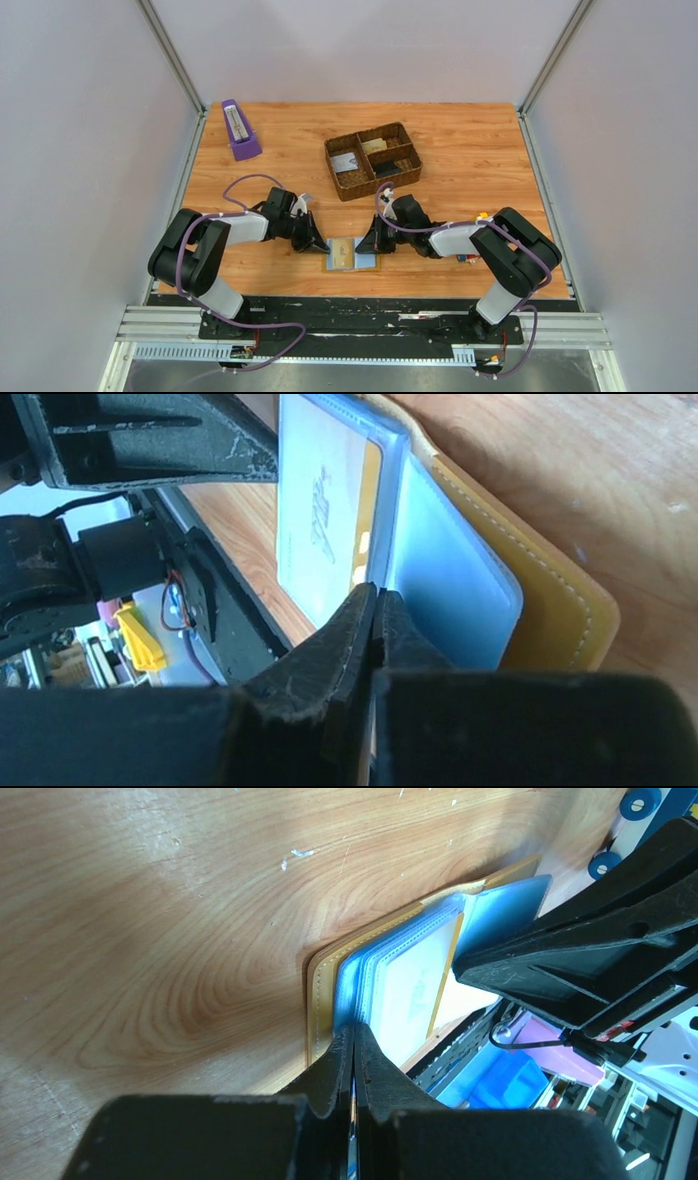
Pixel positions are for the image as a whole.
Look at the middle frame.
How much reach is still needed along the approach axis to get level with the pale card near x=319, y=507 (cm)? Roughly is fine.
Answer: 4
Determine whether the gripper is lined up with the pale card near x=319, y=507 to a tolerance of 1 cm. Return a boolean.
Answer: false
